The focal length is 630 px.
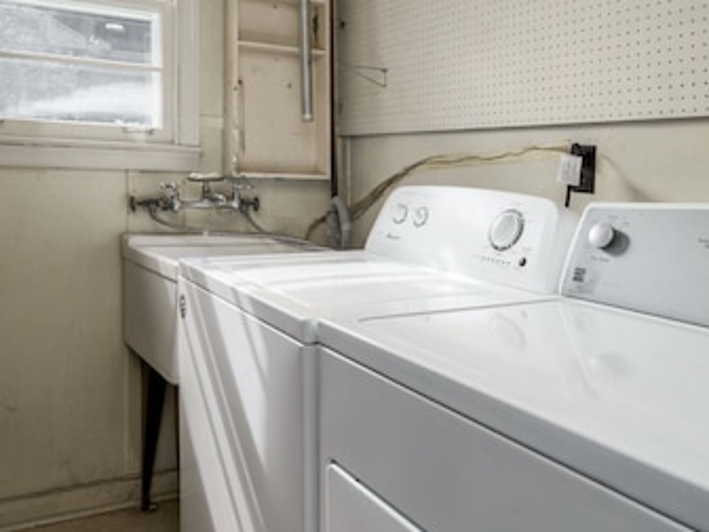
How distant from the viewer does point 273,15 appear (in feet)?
8.02

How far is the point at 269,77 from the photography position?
96.5 inches

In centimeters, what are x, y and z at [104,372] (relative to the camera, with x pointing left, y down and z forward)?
(92, 38, 231)

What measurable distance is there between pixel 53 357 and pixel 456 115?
162 cm

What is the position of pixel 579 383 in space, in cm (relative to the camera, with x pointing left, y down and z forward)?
(-24, 12, 70)

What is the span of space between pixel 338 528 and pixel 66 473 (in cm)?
172

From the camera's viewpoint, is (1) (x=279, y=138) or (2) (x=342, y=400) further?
(1) (x=279, y=138)

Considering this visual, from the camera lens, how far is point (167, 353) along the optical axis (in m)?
1.82

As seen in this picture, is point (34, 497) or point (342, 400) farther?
point (34, 497)

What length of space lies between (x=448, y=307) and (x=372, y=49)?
1593mm

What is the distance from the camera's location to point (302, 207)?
2.61m

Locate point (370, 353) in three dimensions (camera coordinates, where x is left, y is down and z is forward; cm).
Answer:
(-2, 11, 85)

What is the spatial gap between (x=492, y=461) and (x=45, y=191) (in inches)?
77.6

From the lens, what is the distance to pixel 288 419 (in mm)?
1053

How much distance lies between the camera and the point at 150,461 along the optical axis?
238cm

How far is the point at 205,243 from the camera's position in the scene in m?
2.26

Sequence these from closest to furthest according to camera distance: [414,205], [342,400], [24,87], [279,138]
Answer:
1. [342,400]
2. [414,205]
3. [24,87]
4. [279,138]

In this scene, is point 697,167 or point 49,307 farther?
point 49,307

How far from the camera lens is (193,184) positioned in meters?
2.38

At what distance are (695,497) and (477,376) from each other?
0.26 metres

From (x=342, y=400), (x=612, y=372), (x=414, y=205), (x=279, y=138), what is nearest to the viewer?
(x=612, y=372)

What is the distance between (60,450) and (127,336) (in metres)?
0.45

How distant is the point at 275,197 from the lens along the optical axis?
2.55 m
